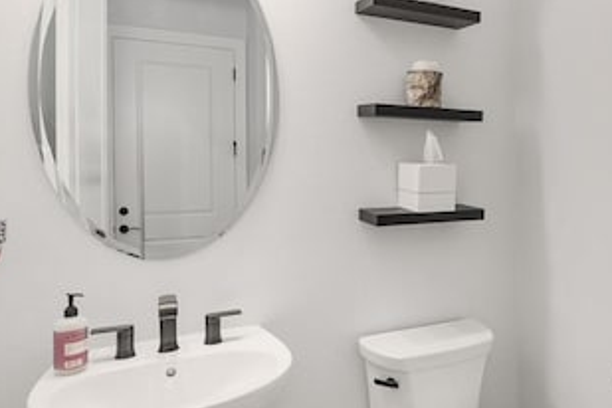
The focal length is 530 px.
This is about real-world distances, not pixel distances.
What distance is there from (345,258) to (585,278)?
30.2 inches

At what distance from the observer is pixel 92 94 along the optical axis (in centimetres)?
151

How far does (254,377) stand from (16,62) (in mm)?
945

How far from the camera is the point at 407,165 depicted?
5.52 feet

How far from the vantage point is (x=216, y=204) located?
1598mm

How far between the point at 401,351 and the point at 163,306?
0.66 m

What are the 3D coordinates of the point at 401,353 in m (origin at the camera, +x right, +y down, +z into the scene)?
(0.29, 0.44, 1.59)

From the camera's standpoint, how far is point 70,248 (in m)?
1.50

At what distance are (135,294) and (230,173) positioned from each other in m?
0.39

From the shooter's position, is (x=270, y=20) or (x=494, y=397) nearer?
(x=270, y=20)

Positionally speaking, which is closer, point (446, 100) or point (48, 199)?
point (48, 199)

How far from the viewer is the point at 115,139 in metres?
1.54

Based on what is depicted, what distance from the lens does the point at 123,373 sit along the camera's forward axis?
1.44 metres

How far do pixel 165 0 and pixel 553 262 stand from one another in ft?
4.72

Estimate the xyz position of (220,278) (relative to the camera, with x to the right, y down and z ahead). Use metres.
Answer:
(-0.21, 0.20, 1.60)

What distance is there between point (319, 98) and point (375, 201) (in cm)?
37

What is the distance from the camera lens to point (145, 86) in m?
1.55

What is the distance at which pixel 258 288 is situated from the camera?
1627mm

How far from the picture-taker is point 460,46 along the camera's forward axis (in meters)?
1.78

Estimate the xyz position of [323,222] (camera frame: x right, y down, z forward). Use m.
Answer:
(0.07, 0.05, 1.67)
